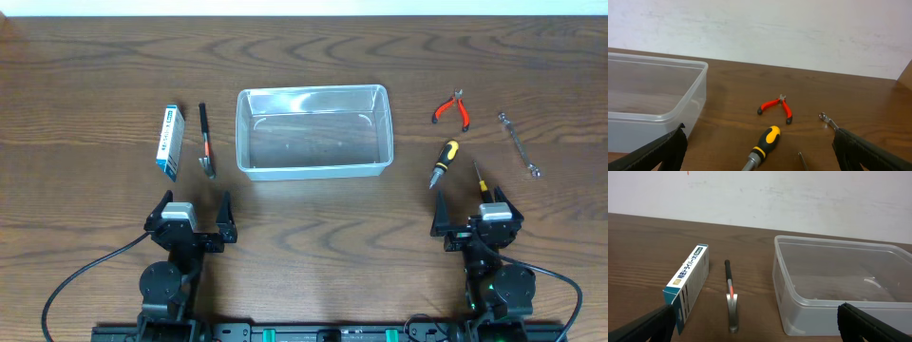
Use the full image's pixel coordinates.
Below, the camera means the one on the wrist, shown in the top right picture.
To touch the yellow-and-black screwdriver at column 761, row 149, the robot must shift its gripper zero centimetres right, fourteen centimetres down and twelve centimetres forward.
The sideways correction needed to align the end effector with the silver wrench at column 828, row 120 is seventeen centimetres right.
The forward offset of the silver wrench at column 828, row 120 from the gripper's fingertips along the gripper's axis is twenty-three centimetres.
